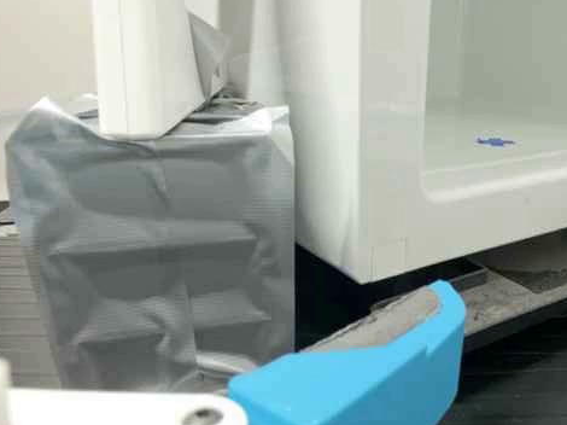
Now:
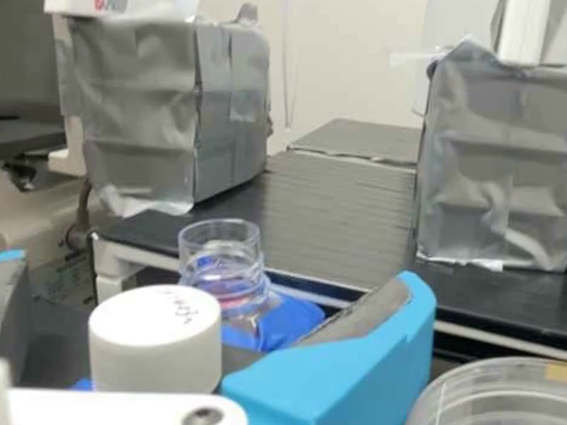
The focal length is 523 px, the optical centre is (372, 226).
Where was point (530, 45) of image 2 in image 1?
[139, 110]
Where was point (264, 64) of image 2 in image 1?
out of view
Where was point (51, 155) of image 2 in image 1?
out of view
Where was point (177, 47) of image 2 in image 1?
out of view
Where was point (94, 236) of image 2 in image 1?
out of view
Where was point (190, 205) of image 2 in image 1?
out of view
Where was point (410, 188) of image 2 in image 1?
hidden
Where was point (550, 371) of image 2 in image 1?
out of view
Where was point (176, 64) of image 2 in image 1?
out of view
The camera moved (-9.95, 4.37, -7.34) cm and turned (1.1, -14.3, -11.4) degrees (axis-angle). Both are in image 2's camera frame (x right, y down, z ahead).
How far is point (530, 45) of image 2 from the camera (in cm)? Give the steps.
Match in image 1: (139, 110)
Lens distortion: small
With the camera's turn undone = (139, 110) rotated by (-1.1, 14.3, 11.4) degrees = (306, 100)
Shift in x = 306 − 530 = -224 px
Pixels from centre = 306 − 372 = -66 px
Depth = (focal length × move right − pixels from centre × move ahead) / shift = (523 × (-9.95) − (-66) × (-7.34)) / (-224) = (-5203.85 − 484.44) / (-224) = -5688.29 / (-224) = 25.4 cm
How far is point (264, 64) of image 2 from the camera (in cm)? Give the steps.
Match in image 1: out of view, so can't triangulate
Depth ≈ 39.4 cm
